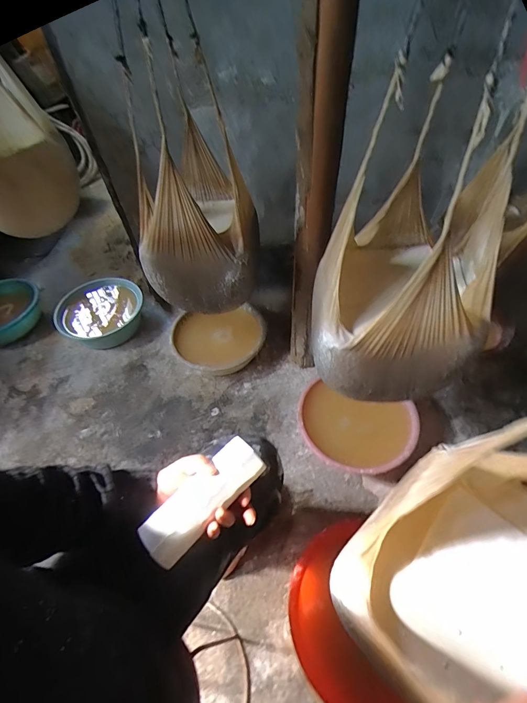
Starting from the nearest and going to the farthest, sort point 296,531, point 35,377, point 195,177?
point 195,177 → point 296,531 → point 35,377

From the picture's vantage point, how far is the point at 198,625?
0.887m

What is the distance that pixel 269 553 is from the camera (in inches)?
38.69

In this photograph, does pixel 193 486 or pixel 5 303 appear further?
pixel 5 303

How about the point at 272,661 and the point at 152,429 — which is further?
the point at 152,429

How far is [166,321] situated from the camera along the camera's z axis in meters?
1.489

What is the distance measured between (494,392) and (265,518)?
3.299 feet

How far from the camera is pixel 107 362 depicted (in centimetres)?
146.2

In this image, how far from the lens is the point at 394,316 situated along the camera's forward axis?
575mm

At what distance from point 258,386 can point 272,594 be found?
0.652m

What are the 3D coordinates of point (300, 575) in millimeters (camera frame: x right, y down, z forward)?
(90, 540, 834)

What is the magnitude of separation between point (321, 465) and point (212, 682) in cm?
59.6

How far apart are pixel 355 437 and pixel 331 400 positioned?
138 mm

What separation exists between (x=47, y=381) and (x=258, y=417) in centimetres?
88.5

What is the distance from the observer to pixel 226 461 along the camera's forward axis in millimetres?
480

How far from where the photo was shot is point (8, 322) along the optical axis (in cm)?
157.2

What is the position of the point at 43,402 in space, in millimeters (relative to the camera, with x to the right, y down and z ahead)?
(-875, 201, 1373)

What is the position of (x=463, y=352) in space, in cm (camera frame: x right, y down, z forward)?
(36.1, 0.1, 62.5)

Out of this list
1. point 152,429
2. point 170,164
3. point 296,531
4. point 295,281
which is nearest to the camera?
point 170,164

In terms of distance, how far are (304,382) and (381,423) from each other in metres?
0.340

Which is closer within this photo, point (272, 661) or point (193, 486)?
point (193, 486)

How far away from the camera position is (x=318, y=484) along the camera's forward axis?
3.534ft

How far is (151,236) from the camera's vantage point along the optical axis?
89.2 cm
